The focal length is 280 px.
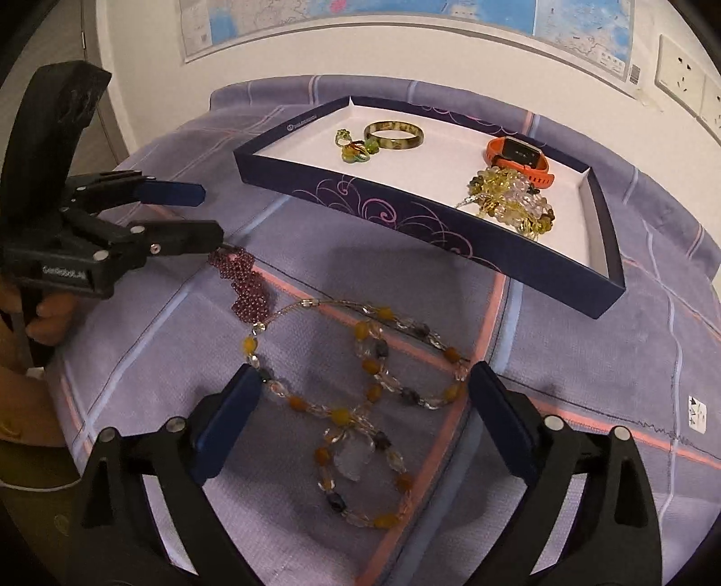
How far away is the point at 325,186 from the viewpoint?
0.570 ft

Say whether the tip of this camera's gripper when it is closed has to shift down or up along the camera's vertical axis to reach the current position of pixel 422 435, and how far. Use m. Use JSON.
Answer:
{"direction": "down", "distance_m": 0.022}

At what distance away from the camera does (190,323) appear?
5.23 inches

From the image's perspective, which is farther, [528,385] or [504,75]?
[504,75]

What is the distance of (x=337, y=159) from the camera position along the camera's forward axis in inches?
9.09

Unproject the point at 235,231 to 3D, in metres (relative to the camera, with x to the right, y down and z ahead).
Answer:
(-0.090, -0.042, 0.178)

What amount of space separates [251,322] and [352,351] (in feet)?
0.18

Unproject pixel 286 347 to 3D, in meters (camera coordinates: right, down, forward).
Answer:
(-0.036, 0.027, 0.125)

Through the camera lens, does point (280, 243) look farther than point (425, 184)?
No

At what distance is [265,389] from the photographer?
11.2cm

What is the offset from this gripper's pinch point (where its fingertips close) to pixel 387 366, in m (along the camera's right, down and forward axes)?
(0.009, -0.003, -0.011)

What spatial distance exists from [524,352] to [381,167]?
0.18 m

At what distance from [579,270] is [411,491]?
13.4cm

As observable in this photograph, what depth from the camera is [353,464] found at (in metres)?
0.09

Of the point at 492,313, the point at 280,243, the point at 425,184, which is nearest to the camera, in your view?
the point at 492,313

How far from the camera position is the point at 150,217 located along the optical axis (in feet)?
0.65

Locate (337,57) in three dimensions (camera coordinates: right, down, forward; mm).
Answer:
(-41, -376, 329)

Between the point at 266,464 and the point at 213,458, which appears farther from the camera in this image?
the point at 266,464

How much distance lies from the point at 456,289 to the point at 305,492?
0.401 feet

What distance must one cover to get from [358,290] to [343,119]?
26.2 cm

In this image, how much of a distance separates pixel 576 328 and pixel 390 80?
0.39 metres

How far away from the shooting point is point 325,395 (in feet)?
0.36

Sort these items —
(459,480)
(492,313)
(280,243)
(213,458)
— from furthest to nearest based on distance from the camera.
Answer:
(280,243) → (492,313) → (459,480) → (213,458)

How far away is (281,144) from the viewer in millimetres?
236

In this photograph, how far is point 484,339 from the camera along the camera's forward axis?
12.4 centimetres

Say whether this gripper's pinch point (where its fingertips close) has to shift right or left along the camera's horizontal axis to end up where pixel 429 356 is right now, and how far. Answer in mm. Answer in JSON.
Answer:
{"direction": "right", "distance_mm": 29}

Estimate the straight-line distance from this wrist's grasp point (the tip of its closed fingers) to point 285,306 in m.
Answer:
0.05
